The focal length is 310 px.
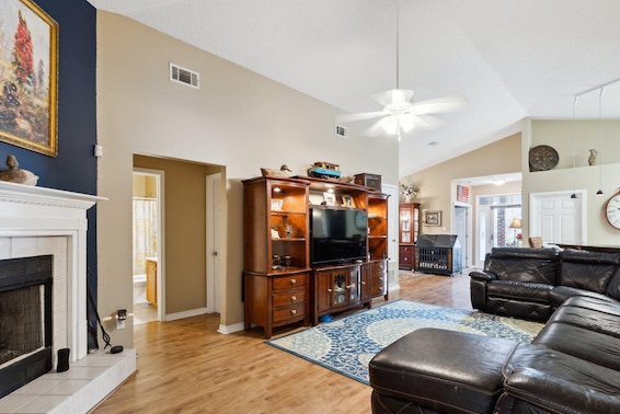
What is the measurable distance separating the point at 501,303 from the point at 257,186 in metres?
3.80

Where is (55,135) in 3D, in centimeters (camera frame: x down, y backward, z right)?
(-56, -239, -201)

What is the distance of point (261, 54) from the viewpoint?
3.73m

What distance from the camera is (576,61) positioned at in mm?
4555

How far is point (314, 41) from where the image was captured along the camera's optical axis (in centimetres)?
357

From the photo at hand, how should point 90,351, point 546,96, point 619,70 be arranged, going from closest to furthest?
point 90,351 → point 619,70 → point 546,96

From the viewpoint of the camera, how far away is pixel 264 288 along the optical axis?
363cm

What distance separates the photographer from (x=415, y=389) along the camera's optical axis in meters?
1.79

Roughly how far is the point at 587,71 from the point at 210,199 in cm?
591

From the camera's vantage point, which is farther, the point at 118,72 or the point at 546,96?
the point at 546,96

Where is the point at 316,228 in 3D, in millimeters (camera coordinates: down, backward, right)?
(291, -4187, 72)

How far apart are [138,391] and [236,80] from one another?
344 centimetres

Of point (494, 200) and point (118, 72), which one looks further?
point (494, 200)

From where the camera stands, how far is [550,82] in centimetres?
538

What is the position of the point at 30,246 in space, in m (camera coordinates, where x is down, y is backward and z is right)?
(0.28, -2.07, -1.94)

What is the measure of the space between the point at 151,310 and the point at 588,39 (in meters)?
6.87

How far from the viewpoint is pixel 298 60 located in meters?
3.94

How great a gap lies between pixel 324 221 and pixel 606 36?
3.98 m

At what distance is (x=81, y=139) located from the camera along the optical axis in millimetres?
2642

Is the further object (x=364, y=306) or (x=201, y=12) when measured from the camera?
(x=364, y=306)

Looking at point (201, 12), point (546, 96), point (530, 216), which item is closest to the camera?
point (201, 12)

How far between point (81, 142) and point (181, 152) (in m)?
0.93

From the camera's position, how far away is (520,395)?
145cm
